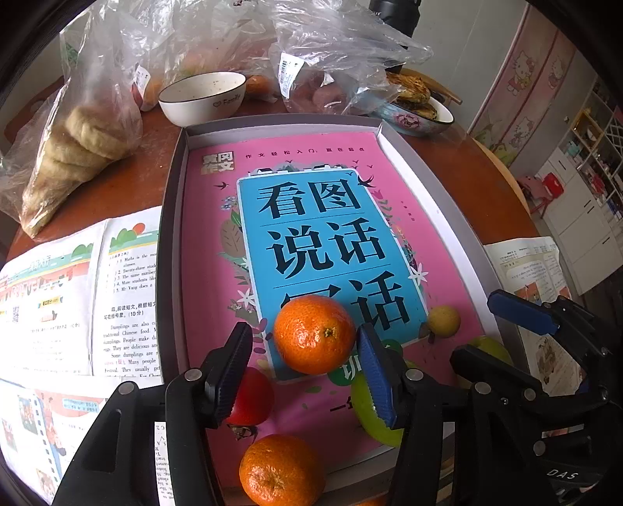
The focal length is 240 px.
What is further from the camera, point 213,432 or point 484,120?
point 484,120

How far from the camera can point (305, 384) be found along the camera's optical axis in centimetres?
12.6

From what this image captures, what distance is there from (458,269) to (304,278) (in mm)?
137

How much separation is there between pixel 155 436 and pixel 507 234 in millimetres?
424

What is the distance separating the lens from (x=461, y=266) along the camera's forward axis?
179 millimetres

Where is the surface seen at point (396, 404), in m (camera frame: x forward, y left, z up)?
(0.065, -0.029, -0.045)

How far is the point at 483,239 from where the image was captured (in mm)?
225

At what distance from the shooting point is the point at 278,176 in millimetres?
204

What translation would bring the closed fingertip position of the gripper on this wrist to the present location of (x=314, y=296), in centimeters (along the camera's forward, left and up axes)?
(-1.0, -0.4, 1.9)

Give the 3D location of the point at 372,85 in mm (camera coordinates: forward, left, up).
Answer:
(232, -83, 227)

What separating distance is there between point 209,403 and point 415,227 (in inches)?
7.83

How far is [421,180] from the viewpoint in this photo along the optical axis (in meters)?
0.209

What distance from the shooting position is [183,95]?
0.793 ft

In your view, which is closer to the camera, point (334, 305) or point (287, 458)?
point (287, 458)

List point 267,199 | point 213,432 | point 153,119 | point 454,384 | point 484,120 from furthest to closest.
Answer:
point 484,120
point 153,119
point 267,199
point 454,384
point 213,432

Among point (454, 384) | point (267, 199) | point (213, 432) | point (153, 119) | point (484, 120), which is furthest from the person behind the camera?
point (484, 120)

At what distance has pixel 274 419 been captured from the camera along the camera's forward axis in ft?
0.374

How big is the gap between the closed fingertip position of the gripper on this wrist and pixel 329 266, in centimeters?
5.1

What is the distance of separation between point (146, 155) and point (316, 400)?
30.7 cm

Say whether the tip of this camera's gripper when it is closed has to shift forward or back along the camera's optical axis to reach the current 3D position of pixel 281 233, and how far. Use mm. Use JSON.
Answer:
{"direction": "forward", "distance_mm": 43}

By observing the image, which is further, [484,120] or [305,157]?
[484,120]

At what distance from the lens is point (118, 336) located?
0.127 metres

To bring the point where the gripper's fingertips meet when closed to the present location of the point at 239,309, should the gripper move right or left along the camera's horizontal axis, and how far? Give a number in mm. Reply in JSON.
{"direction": "left", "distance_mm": 41}

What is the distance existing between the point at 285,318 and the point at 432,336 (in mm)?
108

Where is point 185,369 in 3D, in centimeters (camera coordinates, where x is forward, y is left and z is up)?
(11.6, 6.9, -5.9)

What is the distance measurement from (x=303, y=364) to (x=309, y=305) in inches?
1.11

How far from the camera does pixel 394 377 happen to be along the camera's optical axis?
0.074m
